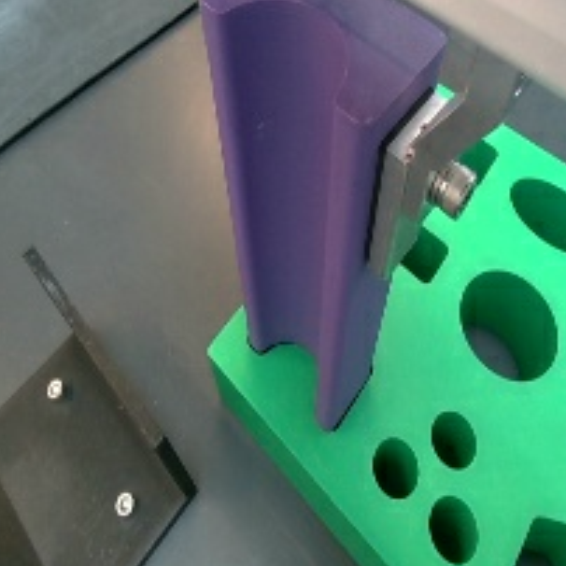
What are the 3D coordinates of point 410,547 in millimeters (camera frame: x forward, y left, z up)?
(198, -58, -90)

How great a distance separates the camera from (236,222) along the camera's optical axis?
0.178 metres

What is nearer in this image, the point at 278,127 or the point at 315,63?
the point at 315,63

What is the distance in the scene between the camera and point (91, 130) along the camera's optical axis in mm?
386

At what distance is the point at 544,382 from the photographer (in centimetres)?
22.7

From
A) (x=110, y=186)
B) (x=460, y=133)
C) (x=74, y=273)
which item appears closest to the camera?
(x=460, y=133)

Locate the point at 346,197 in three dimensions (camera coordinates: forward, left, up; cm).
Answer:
(11.5, -1.7, 1.7)

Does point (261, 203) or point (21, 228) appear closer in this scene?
point (261, 203)

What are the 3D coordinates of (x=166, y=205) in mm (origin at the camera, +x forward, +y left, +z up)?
(348, 93, 46)

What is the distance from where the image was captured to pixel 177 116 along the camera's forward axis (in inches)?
15.37

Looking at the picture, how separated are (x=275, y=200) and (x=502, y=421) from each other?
147mm

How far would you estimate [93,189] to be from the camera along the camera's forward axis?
0.357m

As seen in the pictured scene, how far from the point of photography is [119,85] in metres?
0.410

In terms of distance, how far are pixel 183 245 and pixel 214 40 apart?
21.6cm

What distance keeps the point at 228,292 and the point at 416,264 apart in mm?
133

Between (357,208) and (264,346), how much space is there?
0.127 metres

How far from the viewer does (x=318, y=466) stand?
0.214 metres

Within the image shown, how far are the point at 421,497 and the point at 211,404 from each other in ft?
0.441

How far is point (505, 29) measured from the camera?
0.066 meters

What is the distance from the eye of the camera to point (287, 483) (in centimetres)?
25.9

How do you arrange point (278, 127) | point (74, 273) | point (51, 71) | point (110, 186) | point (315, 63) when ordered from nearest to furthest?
point (315, 63) < point (278, 127) < point (74, 273) < point (110, 186) < point (51, 71)

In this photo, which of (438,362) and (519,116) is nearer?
(438,362)

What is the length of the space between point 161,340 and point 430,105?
23.2cm
